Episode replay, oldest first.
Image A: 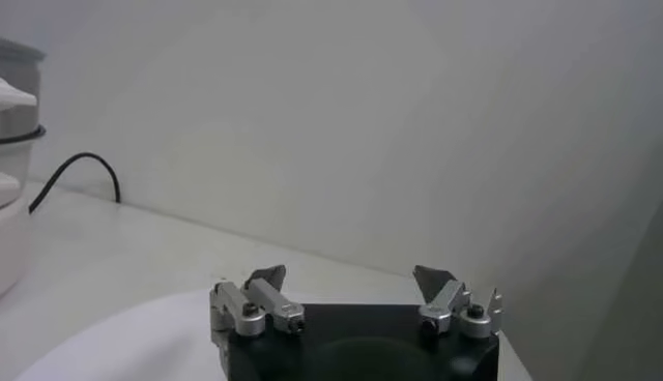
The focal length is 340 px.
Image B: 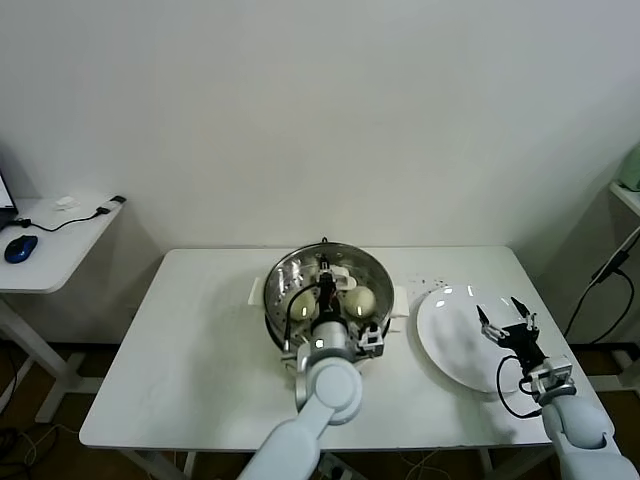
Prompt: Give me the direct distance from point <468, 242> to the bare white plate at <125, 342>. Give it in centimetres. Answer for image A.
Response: Roughly 45.9 centimeters.

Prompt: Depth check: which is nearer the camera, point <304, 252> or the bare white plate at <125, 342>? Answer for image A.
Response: The nearer one is the bare white plate at <125, 342>.

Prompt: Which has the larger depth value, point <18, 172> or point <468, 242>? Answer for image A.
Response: Farther: point <468, 242>

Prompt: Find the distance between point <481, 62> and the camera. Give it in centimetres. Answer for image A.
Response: About 47.7 centimeters from the camera.

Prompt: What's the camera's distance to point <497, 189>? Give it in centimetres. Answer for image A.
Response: 50.7 centimeters.

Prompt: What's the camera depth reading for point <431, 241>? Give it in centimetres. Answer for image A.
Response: Estimated at 53.7 centimeters.

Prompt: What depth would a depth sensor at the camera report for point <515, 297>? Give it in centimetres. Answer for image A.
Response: Its depth is about 53.6 centimeters.

